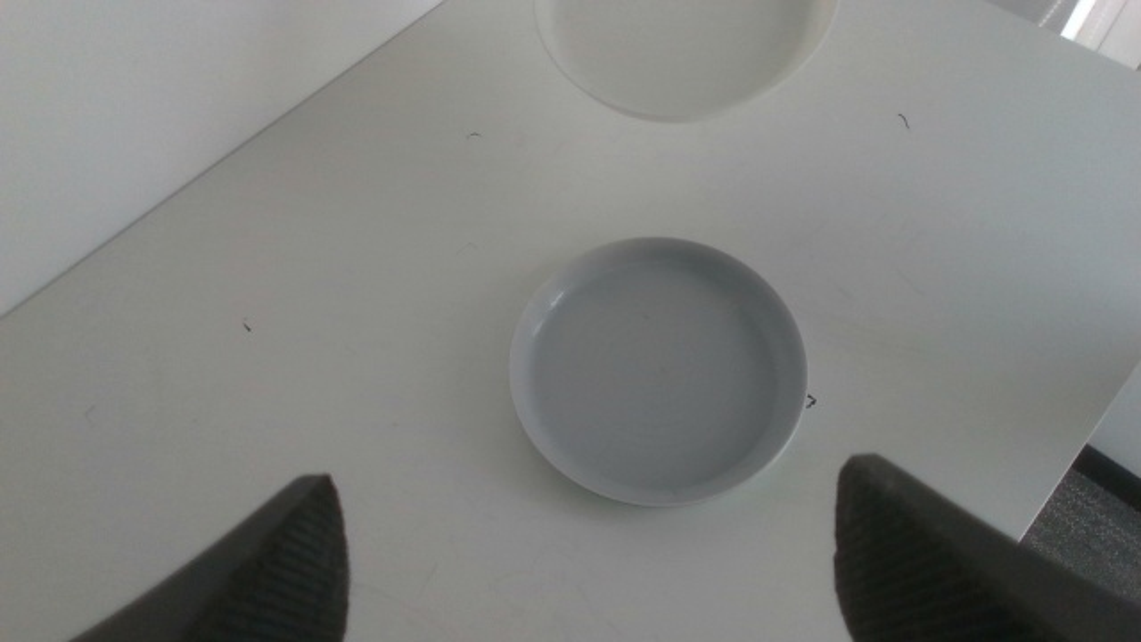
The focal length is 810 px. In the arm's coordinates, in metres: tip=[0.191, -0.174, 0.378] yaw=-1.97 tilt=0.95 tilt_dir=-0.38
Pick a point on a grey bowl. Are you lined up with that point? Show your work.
Grey bowl: at (658, 368)
Where the gripper would land if it went straight down: below the image
Gap right in the image ≈ 0.042 m
Gap up in the image ≈ 0.224 m
Image right, in the arm's axes = (cos(yaw), sin(yaw)) = (cos(-1.97), sin(-1.97)) = (-0.389, -0.921)
Image up, in the arm's axes = (-sin(yaw), cos(yaw)) = (0.921, -0.389)
Move = gap right × image right + gap up × image up = 0.042 × (-0.389, -0.921) + 0.224 × (0.921, -0.389) = (0.190, -0.126) m
New position = tip + move = (0.191, -0.174) + (0.190, -0.126) = (0.381, -0.300) m
Distance to move = √(0.190² + (-0.126)²) = 0.228 m
Lined up (within 0.02 m)? 0.228 ≥ 0.02, so no
